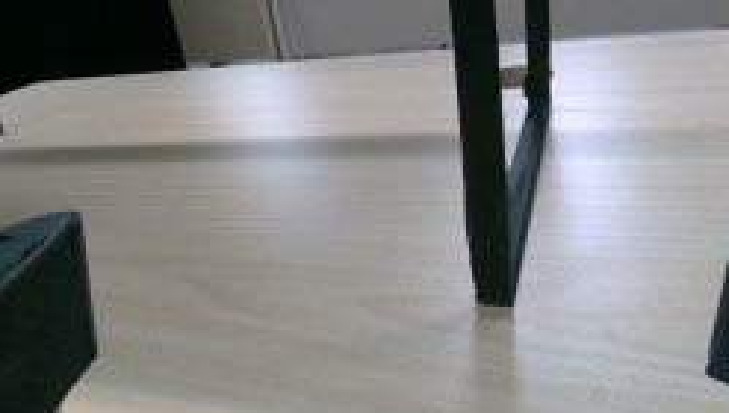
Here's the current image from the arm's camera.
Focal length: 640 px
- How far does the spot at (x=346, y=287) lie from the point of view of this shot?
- Approximately 255 millimetres
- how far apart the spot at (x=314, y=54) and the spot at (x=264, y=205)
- Approximately 1568 millimetres
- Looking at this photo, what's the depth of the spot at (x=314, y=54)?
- Approximately 1837 millimetres
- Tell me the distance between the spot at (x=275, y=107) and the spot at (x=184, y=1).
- Approximately 1576 millimetres
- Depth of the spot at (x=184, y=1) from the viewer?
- Approximately 1881 millimetres
